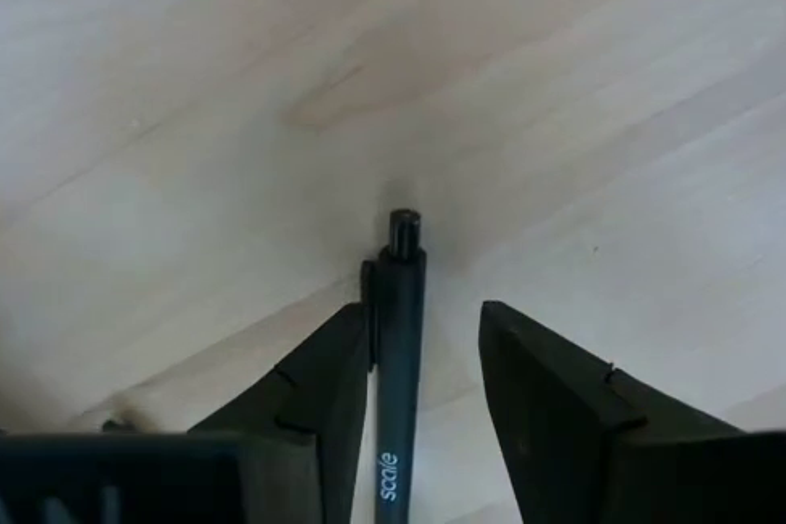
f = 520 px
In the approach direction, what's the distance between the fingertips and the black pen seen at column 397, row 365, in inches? 0.4 in
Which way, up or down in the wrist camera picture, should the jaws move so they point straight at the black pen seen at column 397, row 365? down
